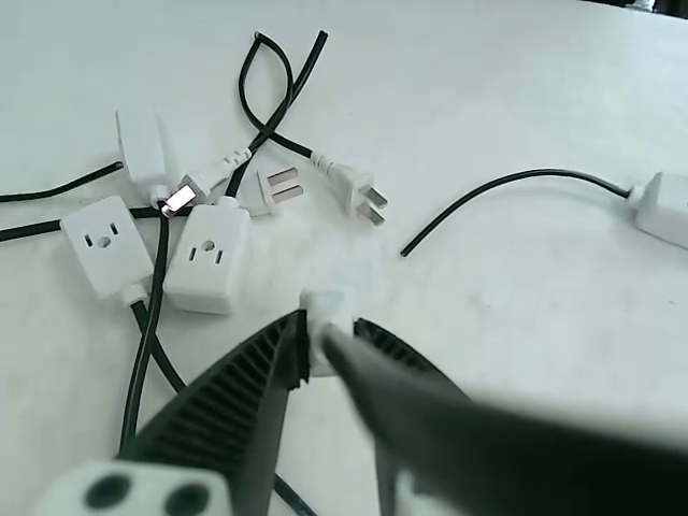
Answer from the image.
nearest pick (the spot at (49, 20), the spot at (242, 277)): The spot at (242, 277).
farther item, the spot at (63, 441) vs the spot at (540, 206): The spot at (540, 206).
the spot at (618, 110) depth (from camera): 28.7cm.
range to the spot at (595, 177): 25.6cm.
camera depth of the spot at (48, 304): 23.4cm.
